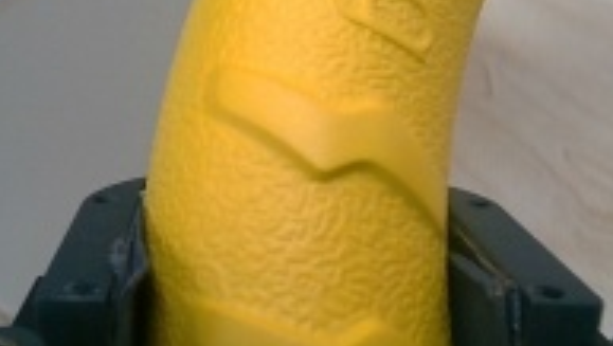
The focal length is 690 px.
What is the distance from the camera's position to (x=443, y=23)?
0.291 feet

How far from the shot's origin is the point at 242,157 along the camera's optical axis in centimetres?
8.0

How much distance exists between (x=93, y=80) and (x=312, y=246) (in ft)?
0.473

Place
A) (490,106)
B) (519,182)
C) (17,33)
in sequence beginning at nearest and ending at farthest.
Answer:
1. (17,33)
2. (519,182)
3. (490,106)

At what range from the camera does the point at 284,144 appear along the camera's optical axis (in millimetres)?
80

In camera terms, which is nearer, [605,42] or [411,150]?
[411,150]

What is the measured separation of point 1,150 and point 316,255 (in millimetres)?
154

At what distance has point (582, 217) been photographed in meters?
0.254

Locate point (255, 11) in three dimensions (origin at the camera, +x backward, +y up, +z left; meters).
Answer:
(-0.084, 0.019, 0.006)

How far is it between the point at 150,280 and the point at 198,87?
0.98 inches

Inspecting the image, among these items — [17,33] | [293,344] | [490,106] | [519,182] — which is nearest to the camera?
[293,344]

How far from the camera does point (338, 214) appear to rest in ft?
0.260

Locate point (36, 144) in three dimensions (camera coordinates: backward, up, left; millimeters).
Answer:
(-206, 9, 84)

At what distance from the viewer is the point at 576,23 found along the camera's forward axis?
0.299 m

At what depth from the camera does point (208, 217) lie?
8.0cm

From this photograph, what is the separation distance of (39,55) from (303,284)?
138mm

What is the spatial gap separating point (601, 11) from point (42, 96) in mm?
226

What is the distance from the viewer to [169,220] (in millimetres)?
83

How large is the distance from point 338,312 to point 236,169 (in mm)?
20

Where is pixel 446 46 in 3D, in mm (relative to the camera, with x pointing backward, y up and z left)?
(-89, 16, -17)

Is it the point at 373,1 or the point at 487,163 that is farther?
the point at 487,163

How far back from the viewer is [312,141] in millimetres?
80

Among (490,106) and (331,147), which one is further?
(490,106)
